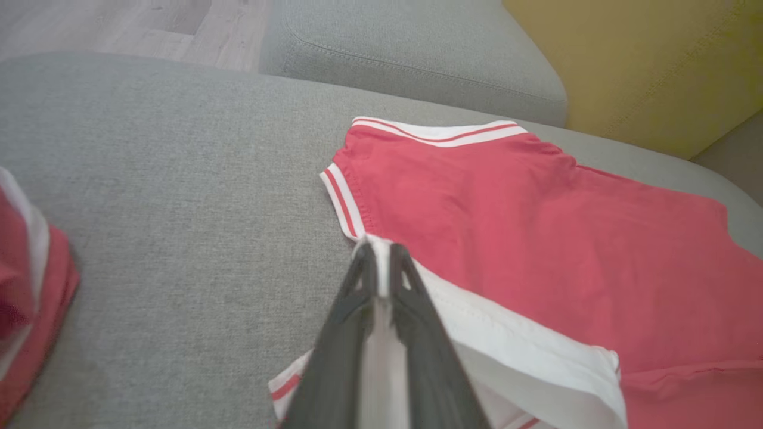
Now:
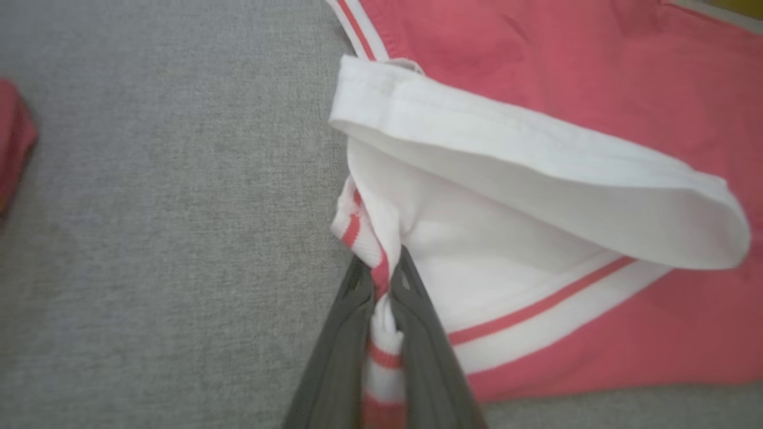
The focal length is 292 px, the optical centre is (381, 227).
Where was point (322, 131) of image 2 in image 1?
[307, 286]
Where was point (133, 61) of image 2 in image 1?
[163, 214]
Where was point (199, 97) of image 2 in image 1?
[215, 252]
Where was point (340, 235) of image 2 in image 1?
hidden
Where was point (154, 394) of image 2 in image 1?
out of view
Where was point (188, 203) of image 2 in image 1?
[201, 349]
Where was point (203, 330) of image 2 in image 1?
out of view
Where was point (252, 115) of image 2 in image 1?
[255, 271]
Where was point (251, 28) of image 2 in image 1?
[260, 188]
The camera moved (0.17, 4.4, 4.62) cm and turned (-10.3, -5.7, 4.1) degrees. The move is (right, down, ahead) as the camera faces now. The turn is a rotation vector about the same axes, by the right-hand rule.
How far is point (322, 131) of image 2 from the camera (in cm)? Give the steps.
In image 1: (307, 286)
Lens distortion: small
Corrected for the turn = (307, 286) rotated by (10.3, 5.7, -4.1) degrees = (341, 236)
Shift in y = 236 − 131 = 105 px
Pixels from centre = 236 − 227 = 9 px
Depth = (focal length × move down − pixels from centre × move ahead) ÷ shift = (292 × 4.4 − 9 × 4.62) ÷ 105 = (1284.8 − 41.58) ÷ 105 = 1243.22 ÷ 105 = 11.8 cm
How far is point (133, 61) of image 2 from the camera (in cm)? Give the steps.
In image 1: (163, 214)
Lens distortion: too large to triangulate
Depth ≈ 12.1 cm
